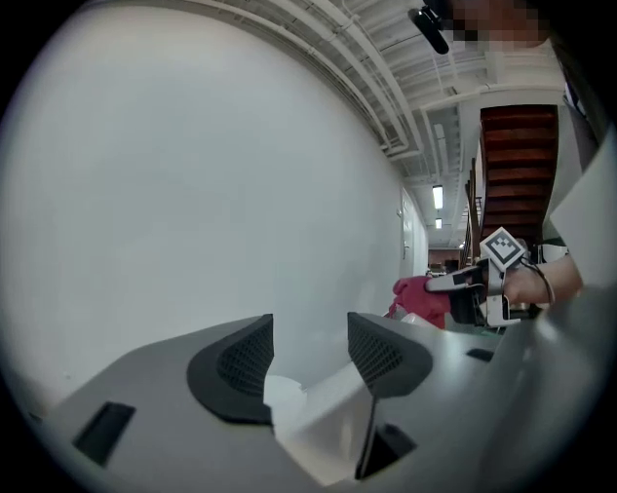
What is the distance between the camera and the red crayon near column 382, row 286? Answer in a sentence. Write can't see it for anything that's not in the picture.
can't see it
